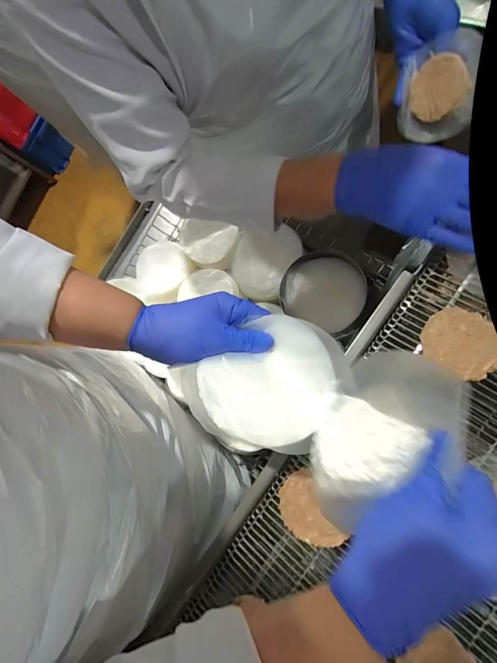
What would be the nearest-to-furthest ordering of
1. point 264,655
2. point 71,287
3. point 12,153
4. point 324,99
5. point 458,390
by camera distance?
1. point 264,655
2. point 71,287
3. point 458,390
4. point 324,99
5. point 12,153

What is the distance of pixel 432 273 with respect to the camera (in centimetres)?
36.0

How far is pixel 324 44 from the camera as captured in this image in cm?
40.5

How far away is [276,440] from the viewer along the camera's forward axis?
279mm

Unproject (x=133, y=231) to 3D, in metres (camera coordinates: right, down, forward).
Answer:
(-0.292, -0.253, 0.862)

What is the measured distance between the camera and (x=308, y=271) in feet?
1.946

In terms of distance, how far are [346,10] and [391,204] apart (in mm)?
264

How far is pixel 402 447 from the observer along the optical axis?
0.249 metres

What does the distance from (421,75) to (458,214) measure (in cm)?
29.4

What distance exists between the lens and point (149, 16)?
325 millimetres

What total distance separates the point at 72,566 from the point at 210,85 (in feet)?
1.542

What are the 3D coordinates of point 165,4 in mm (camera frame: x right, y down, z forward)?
(-77, -302, 314)

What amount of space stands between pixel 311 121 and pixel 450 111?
0.600ft

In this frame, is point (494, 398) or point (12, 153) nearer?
point (494, 398)

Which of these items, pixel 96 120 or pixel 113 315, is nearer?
pixel 113 315

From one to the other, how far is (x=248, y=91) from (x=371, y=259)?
0.334 meters

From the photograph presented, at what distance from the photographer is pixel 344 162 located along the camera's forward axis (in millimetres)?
337

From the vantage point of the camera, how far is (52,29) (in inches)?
12.18

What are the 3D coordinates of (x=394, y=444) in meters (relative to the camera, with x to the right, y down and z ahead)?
(0.108, 0.084, 0.252)

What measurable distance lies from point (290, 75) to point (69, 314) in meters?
0.376

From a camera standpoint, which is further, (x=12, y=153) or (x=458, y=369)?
(x=12, y=153)

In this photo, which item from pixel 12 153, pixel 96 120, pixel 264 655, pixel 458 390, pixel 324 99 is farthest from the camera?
pixel 12 153

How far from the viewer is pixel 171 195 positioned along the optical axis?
418 millimetres
